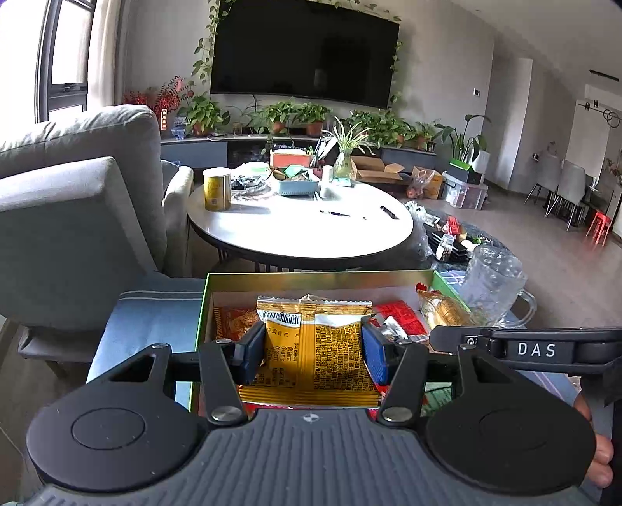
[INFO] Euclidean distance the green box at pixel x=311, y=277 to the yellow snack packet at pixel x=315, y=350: 0.178 m
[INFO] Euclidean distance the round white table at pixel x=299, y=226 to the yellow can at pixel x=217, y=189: 0.260 m
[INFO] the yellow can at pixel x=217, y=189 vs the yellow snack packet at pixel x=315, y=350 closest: the yellow snack packet
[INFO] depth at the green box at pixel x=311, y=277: 0.305 m
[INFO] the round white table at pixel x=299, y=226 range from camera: 0.760 m
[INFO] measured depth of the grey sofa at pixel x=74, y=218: 0.282 m
